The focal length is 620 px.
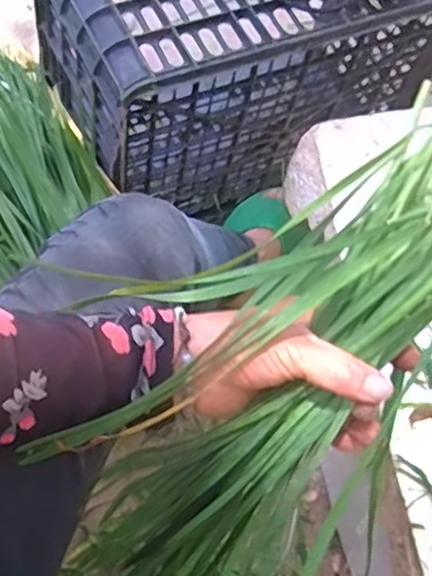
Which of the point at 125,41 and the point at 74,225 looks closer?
the point at 74,225

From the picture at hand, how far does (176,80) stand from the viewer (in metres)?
0.640

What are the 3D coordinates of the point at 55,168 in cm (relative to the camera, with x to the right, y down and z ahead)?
(-19.8, -14.8, 74.6)

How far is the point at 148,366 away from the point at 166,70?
396mm

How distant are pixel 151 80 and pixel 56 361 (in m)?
0.389

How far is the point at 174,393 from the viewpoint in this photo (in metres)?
0.349

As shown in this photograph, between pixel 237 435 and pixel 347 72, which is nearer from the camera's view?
pixel 237 435

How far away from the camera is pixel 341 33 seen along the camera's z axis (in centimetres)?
69.8

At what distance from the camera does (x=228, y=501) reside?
1.252ft

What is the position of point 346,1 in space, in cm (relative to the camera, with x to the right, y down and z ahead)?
(14.6, -32.4, 71.4)

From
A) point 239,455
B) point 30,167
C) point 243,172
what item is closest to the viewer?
point 239,455

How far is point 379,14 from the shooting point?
71.0cm

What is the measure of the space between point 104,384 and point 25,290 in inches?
4.90

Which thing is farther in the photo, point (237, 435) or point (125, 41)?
point (125, 41)

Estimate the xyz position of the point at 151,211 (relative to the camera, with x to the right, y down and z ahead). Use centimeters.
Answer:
(-5.0, -5.9, 46.8)

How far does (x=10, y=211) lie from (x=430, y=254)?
545 millimetres

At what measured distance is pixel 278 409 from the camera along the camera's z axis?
0.368m

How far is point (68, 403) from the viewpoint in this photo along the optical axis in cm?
33.6

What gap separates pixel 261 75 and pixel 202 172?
16.1 cm

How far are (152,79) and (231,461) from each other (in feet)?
1.351

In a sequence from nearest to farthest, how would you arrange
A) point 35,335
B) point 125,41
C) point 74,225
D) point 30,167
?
1. point 35,335
2. point 74,225
3. point 125,41
4. point 30,167

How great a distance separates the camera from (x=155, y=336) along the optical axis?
1.149 feet

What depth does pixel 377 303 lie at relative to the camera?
14.05 inches
